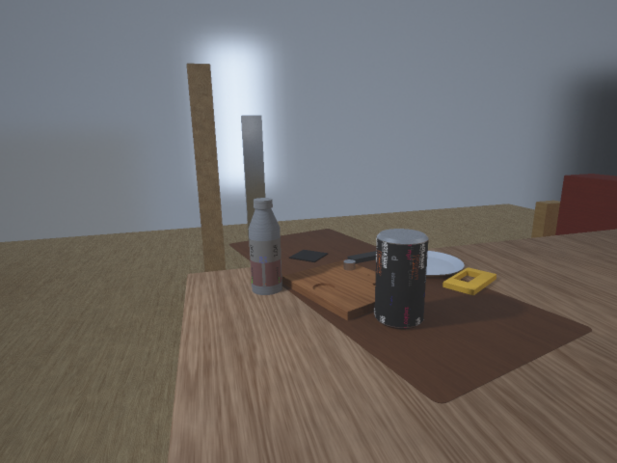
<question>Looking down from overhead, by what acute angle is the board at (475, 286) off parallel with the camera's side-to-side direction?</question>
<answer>45°.</answer>
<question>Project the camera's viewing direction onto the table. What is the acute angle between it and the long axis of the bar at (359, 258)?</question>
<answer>63°.</answer>
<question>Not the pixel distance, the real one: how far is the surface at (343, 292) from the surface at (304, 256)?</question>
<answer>0.23 metres.</answer>
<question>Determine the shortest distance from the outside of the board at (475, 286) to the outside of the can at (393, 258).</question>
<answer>0.11 metres.</answer>
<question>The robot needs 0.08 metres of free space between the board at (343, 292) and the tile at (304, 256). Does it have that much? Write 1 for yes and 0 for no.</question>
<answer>0</answer>
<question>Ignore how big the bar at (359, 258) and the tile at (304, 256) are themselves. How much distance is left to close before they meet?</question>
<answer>0.05 metres.</answer>
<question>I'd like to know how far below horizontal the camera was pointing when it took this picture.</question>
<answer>14°.</answer>
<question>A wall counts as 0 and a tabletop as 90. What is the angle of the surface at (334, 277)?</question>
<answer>90°.</answer>
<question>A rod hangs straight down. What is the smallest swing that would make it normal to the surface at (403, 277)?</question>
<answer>90°.</answer>
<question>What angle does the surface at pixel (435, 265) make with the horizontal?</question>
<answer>0°.</answer>
